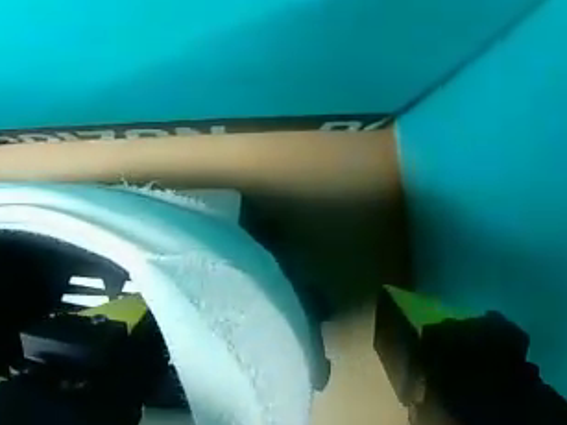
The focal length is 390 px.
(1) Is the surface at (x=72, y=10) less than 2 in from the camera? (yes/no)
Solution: No
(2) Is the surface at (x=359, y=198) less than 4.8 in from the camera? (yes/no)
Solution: No
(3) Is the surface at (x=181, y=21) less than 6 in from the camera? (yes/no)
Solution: Yes
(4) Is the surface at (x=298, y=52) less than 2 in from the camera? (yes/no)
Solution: No
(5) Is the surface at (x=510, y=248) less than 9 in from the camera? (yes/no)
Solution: Yes
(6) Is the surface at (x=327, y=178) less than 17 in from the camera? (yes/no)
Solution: Yes
